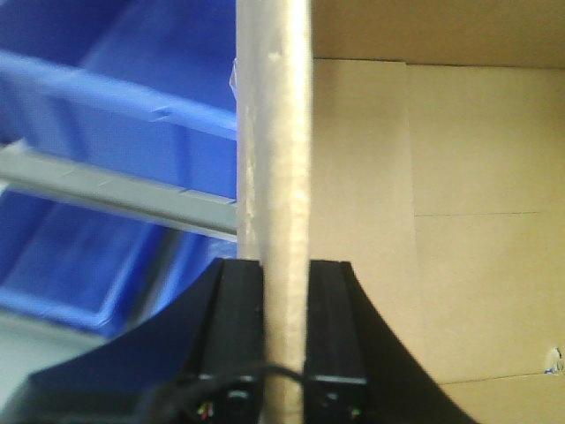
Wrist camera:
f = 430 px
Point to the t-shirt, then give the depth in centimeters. I can't spot any t-shirt.
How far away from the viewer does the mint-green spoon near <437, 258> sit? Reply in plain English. I can't spot any mint-green spoon.
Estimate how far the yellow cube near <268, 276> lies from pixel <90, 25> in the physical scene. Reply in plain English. There isn't a yellow cube in this view.
